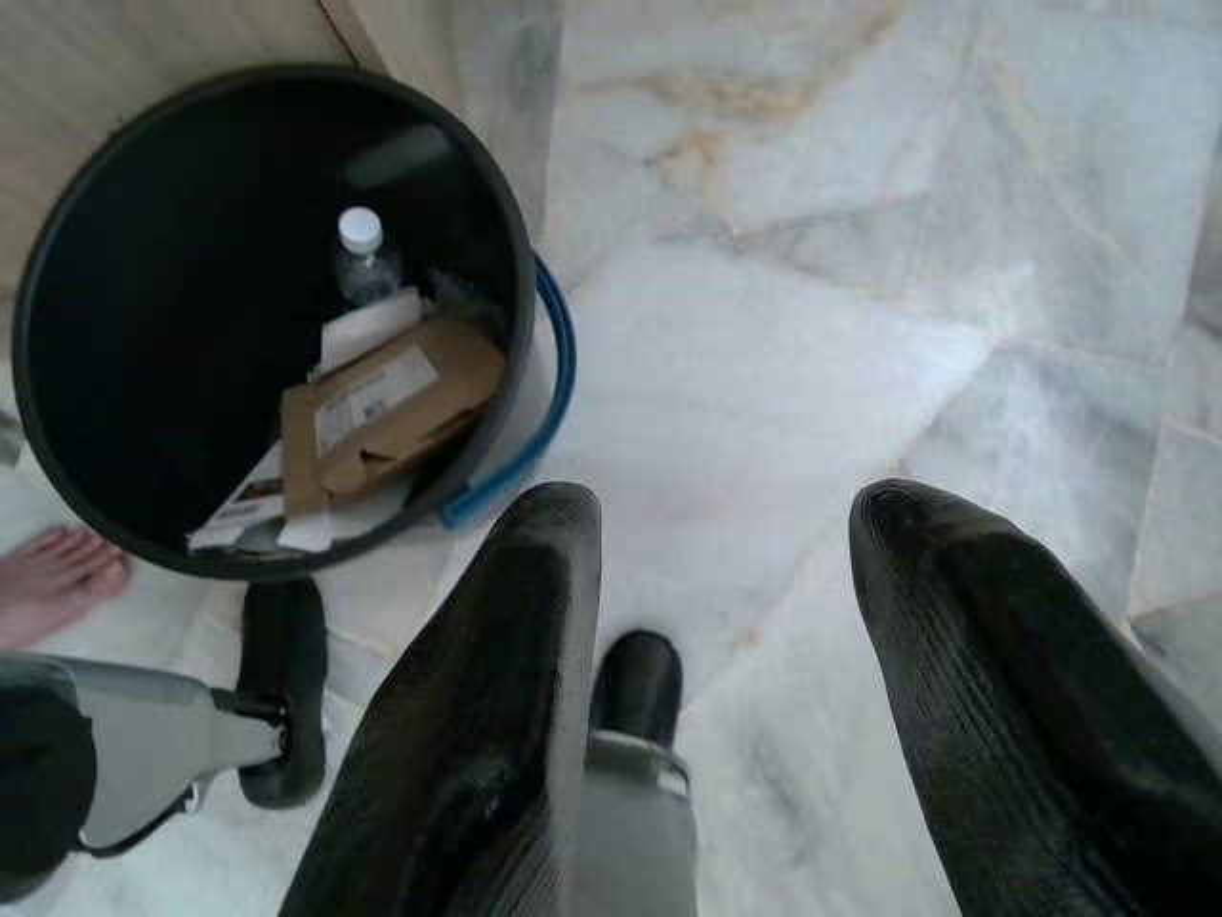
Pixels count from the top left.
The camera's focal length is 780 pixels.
Based on the photo, the length of the bottle is estimated at seven centimetres.
